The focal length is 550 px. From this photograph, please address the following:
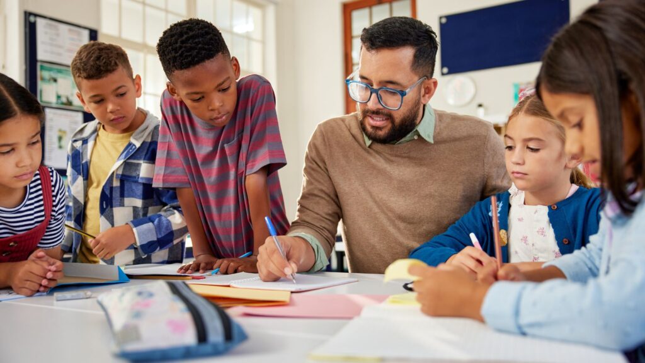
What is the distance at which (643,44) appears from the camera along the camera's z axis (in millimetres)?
593

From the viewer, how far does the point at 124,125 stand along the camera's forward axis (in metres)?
1.89

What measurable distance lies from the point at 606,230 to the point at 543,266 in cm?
15

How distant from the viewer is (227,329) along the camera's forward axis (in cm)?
60

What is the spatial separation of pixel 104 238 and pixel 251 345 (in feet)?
3.25

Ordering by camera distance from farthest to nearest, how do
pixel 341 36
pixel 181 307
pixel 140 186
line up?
pixel 341 36
pixel 140 186
pixel 181 307

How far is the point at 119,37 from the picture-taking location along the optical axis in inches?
173

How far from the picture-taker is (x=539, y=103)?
1.25 m

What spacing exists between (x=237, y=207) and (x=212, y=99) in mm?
335

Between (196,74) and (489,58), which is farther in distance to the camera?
(489,58)

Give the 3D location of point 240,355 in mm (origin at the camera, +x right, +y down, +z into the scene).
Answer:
(-91, 193, 607)

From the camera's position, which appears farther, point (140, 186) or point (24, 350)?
point (140, 186)

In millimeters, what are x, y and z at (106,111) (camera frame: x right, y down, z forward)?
(-730, -235, 1841)

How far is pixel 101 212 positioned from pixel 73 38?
7.71 feet

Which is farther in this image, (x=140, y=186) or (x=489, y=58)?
(x=489, y=58)

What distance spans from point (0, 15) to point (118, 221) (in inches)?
94.6

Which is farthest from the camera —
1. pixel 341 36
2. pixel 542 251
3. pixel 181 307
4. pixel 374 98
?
pixel 341 36

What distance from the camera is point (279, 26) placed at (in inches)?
237

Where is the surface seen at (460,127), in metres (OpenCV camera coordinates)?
(0.41, -0.16, 1.62)

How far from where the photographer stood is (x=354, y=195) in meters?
1.64

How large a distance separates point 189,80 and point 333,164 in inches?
19.6

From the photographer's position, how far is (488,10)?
5.16m

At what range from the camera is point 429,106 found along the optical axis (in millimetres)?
1649
